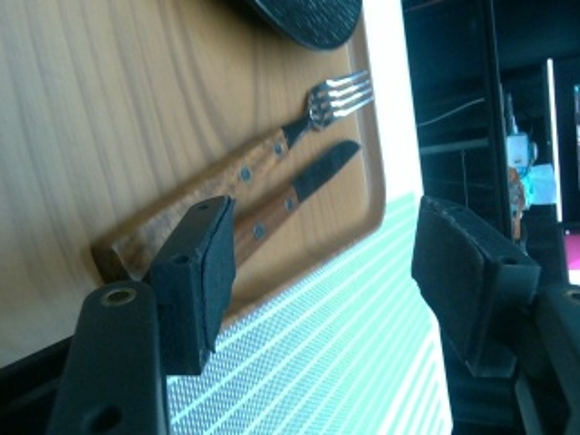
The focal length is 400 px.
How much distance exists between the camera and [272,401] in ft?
0.565

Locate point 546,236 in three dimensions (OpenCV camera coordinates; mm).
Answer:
(957, 71, 1453)

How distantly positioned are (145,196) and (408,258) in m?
0.303

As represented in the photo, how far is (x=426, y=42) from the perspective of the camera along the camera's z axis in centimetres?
167.0

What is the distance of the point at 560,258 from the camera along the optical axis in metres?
1.438

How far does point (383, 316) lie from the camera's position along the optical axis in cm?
30.0

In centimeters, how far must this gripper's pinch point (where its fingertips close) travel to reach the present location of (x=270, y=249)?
6.6

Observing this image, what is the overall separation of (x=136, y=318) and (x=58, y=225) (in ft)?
0.169

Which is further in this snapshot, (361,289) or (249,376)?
(361,289)

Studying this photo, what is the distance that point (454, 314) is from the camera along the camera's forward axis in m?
0.083

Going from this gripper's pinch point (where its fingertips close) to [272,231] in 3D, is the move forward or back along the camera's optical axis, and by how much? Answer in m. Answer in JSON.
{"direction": "forward", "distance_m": 0.048}

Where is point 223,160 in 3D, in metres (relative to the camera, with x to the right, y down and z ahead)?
(-0.026, -0.022, 0.154)

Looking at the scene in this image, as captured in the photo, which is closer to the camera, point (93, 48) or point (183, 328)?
point (183, 328)

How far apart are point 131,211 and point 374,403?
0.228 metres

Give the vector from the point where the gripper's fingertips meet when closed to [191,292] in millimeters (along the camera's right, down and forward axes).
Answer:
(-27, 7, -41)

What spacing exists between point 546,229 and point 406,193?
135.7 cm

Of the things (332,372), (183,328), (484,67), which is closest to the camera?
(183,328)

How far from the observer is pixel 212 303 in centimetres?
8.2

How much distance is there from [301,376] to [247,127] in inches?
4.79

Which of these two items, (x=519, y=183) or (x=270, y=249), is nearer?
(x=270, y=249)

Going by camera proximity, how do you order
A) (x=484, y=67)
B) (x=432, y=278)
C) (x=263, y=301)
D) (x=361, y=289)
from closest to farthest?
(x=432, y=278) < (x=263, y=301) < (x=361, y=289) < (x=484, y=67)

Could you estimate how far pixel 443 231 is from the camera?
0.292 feet

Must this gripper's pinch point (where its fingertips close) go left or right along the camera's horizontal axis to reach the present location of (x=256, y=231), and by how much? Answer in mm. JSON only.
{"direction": "left", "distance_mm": 22}

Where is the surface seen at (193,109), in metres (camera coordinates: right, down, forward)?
(-0.035, -0.039, 0.141)

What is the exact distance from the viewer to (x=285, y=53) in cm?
20.0

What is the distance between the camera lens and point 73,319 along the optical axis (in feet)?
0.325

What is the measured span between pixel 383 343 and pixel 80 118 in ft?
0.845
